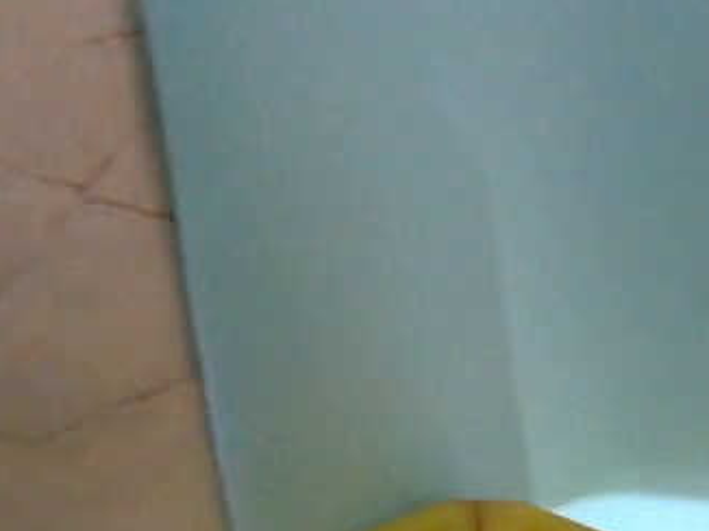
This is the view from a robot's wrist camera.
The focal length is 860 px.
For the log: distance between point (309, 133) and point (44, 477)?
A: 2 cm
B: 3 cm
B: 3 cm
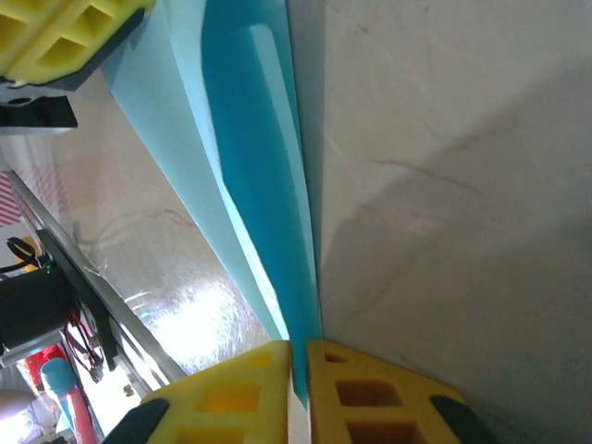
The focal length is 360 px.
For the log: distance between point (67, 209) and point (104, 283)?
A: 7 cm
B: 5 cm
A: 7 cm
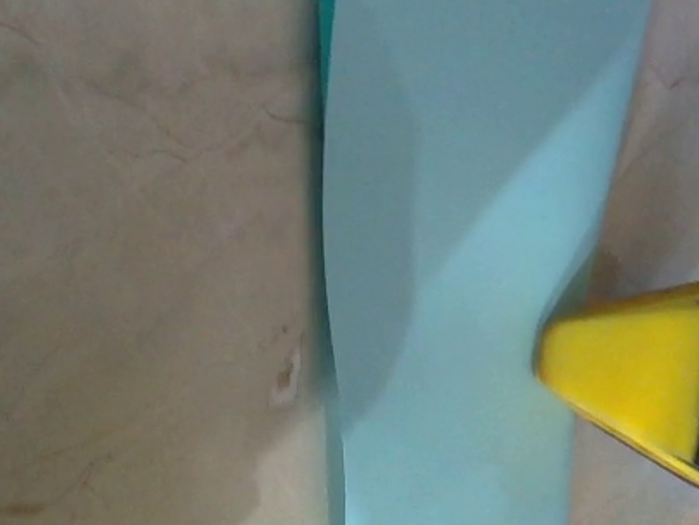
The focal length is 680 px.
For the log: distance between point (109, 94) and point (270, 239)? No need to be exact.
3 cm
